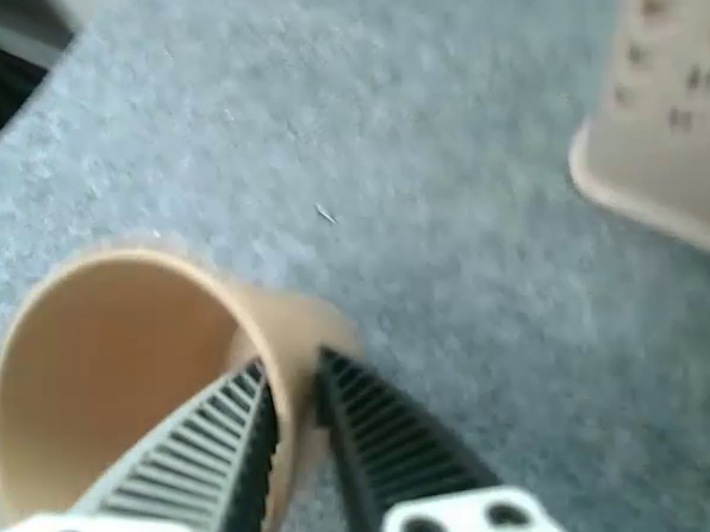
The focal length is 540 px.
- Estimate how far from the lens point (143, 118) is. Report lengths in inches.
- 10.4 inches.
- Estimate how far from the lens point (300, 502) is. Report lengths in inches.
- 7.4 inches.
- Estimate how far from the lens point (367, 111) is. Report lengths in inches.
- 9.3 inches.
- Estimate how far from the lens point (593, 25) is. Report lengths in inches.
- 8.9 inches.
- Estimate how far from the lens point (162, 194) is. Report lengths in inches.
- 9.7 inches.
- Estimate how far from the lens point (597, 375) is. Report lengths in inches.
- 7.2 inches.
